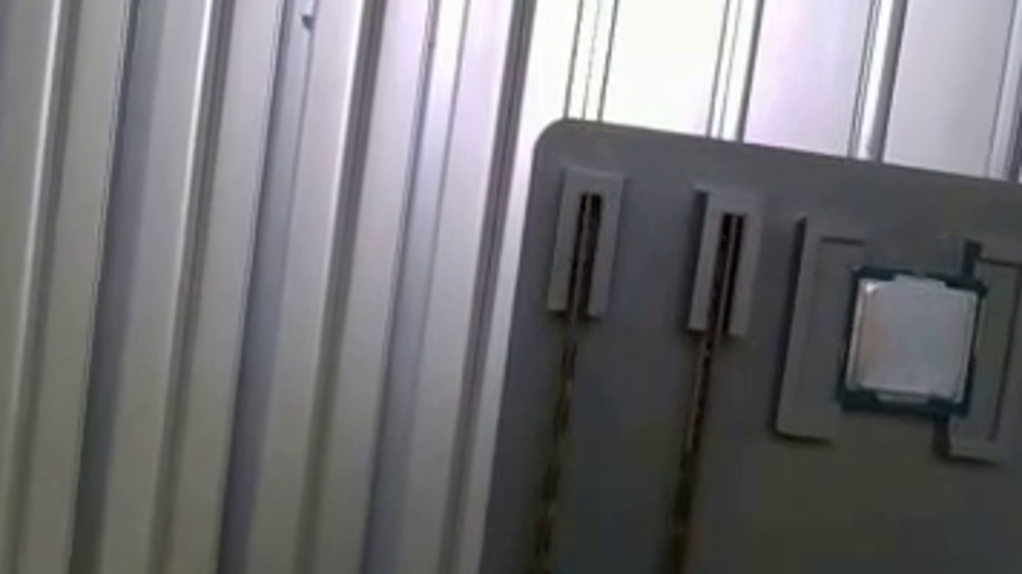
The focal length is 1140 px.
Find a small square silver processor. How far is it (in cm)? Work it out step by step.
Position in the image: (914, 322)
Opposite edges: (903, 409), (920, 275)
Span in pixels = sqrt((920 - 903)**2 + (409 - 275)**2) = 135 px
Actual span ~ 3.6 cm
Depth = focal length * actual span / span in pixels = 1140 * 3.6 / 135 = 30.4 cm
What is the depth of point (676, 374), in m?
0.30
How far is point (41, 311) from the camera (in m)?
0.31
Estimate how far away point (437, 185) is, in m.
0.31
